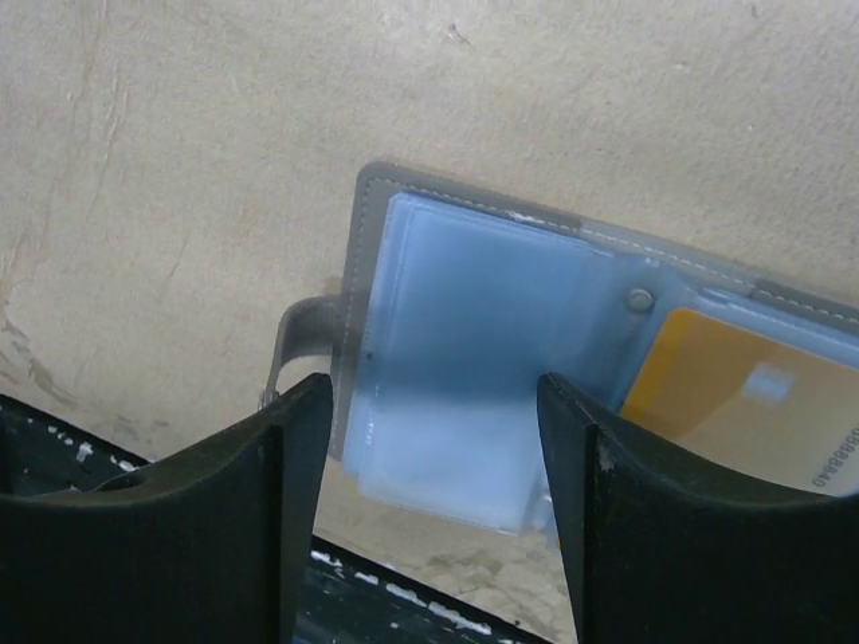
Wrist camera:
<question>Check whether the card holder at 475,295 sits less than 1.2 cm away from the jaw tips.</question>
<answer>No</answer>
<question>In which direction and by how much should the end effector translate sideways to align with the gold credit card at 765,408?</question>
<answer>81 mm to the right</answer>
